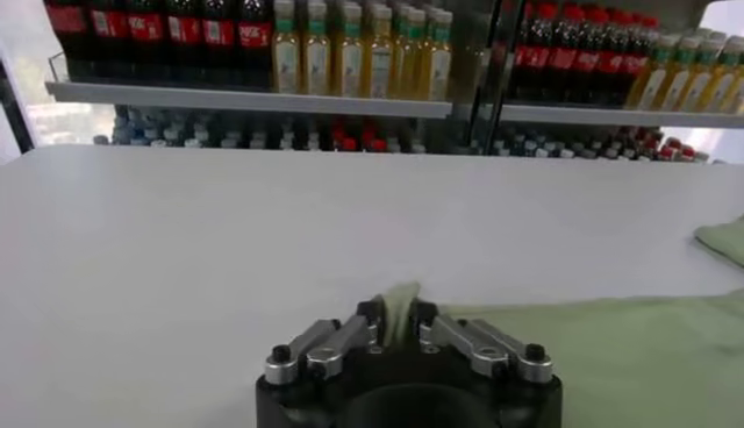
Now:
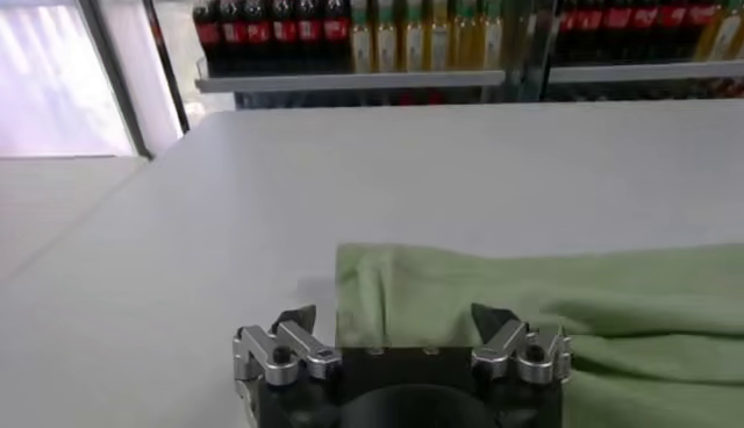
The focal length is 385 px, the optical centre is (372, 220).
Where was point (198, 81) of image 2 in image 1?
[51, 85]
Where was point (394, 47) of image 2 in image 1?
[327, 65]
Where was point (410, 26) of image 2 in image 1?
[347, 42]
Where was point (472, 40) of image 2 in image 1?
[416, 65]
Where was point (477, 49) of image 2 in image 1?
[421, 76]
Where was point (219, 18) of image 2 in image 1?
[85, 2]
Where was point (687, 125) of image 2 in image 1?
[715, 203]
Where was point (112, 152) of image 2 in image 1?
out of view
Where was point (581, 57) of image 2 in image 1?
[527, 95]
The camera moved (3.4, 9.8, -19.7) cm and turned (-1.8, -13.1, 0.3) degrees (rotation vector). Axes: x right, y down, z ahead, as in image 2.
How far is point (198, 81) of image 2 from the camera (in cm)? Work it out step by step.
In image 1: (51, 85)
Lens distortion: small
Corrected for the turn = (51, 85) rotated by (1.8, 13.1, -0.3) degrees = (175, 93)
Shift in x = 175 - 198 = -23 px
Pixels from centre = 175 - 372 = -197 px
Depth = (focal length * move right - pixels from centre * move ahead) / shift = (385 * 3.4 - (-197) * (-19.7)) / (-23) = (1309 - 3880.9) / (-23) = -2571.9 / (-23) = 111.8 cm
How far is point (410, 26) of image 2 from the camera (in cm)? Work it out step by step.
In image 1: (347, 42)
Lens distortion: small
Corrected for the turn = (347, 42) rotated by (1.8, 13.1, -0.3) degrees = (435, 25)
Shift in x = 435 - 410 = 25 px
Pixels from centre = 435 - 372 = 63 px
Depth = (focal length * move right - pixels from centre * move ahead) / shift = (385 * 3.4 - 63 * (-19.7)) / 25 = (1309 - (-1241.1)) / 25 = 2550.1 / 25 = 102.0 cm
